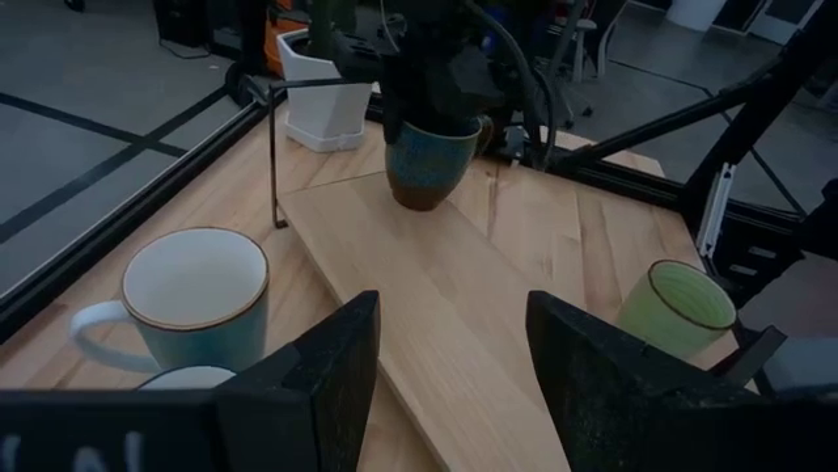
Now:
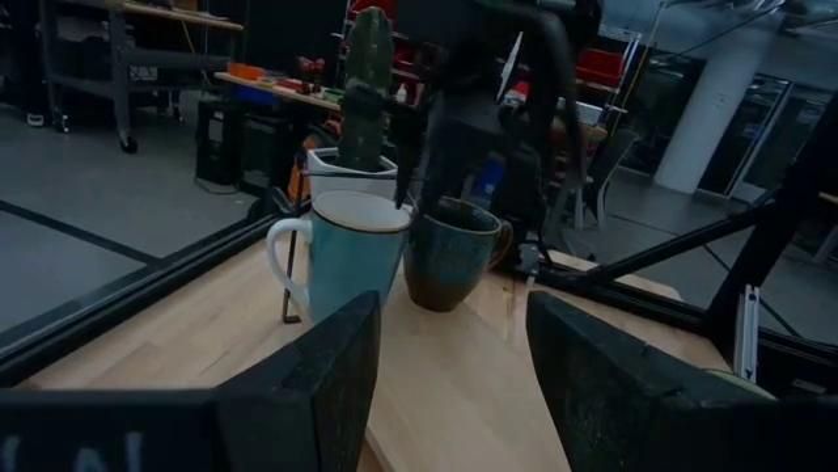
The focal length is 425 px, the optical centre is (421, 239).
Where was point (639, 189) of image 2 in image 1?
[648, 29]
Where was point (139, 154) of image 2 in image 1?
[88, 11]
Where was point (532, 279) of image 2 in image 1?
[516, 162]
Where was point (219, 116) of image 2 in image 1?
out of view
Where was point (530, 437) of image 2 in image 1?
[500, 325]
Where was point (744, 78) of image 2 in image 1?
out of view
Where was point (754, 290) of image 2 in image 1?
[731, 168]
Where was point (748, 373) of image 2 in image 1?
[708, 246]
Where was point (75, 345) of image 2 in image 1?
[87, 266]
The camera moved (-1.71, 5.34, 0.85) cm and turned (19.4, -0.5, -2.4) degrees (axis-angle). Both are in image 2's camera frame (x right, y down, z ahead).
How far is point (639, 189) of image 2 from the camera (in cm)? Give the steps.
Match in image 1: (648, 29)
Lens distortion: small
With the camera's turn undone = (648, 29) rotated by (-19.4, 0.5, 2.4) degrees = (636, 196)
Parallax in y = 196 - 189 = 7 px, too small to triangulate
Depth: about 497.6 cm
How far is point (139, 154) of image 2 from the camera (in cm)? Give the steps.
Match in image 1: (88, 11)
Lens distortion: small
With the camera's turn undone = (88, 11) rotated by (-19.4, 0.5, 2.4) degrees = (137, 162)
Parallax in y = 162 - 154 = 8 px, too small to triangulate
Depth: about 302.1 cm
